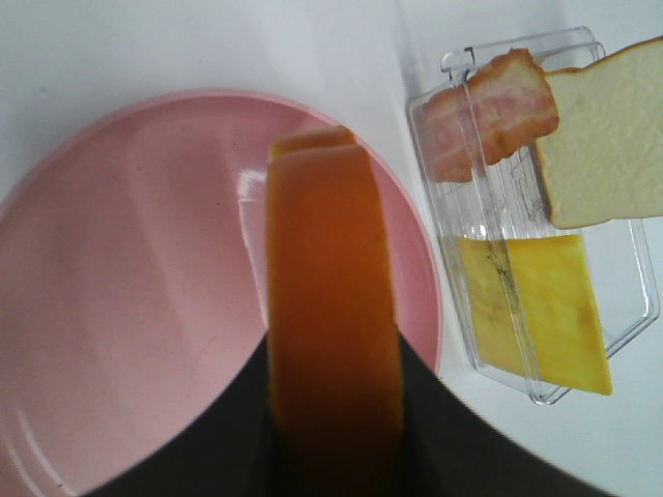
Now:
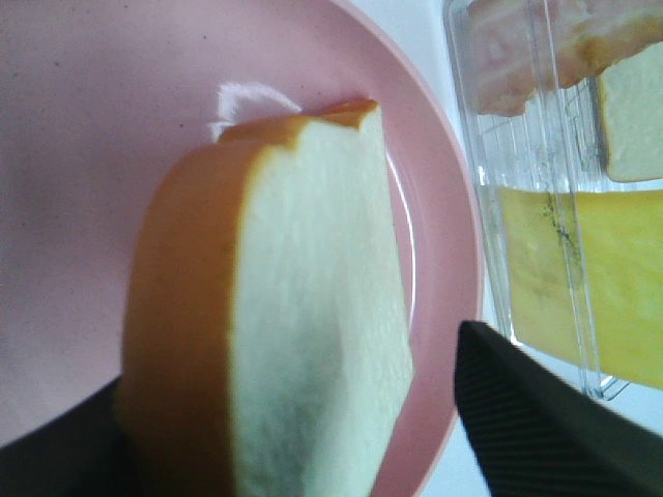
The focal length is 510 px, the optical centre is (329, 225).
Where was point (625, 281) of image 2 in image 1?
[547, 305]
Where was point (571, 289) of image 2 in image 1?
[511, 314]
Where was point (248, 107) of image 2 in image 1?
[262, 188]
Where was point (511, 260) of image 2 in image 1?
[470, 294]
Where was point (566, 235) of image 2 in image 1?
[503, 272]
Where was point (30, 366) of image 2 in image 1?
[117, 372]
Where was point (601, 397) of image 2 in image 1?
[544, 401]
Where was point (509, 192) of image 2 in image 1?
[462, 240]
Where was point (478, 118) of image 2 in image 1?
[436, 185]
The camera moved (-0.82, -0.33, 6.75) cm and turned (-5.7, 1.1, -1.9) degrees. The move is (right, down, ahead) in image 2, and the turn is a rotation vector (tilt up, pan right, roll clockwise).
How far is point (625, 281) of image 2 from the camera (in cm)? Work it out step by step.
Same point in image 1: (547, 305)
Lens distortion: small
Without the rotation = (547, 305) rotated by (5.7, -1.1, 1.9) degrees = (531, 260)
Parallax in x = 531 − 625 = -94 px
Pixels from centre = 531 − 329 = 202 px
Depth = (focal length × move right − pixels from centre × move ahead) ÷ parallax = (510 × (-0.82) − 202 × 6.75) ÷ (-94) = (-418.2 − 1363.5) ÷ (-94) = -1781.7 ÷ (-94) = 19.0 cm
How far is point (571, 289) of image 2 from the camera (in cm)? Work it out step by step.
Same point in image 1: (511, 314)
Lens distortion: small
Without the rotation = (511, 314) rotated by (5.7, -1.1, 1.9) degrees = (496, 268)
Parallax in x = 496 − 571 = -75 px
Pixels from centre = 496 − 329 = 167 px
Depth = (focal length × move right − pixels from centre × move ahead) ÷ parallax = (510 × (-0.82) − 167 × 6.75) ÷ (-75) = (-418.2 − 1127.25) ÷ (-75) = -1545.45 ÷ (-75) = 20.6 cm
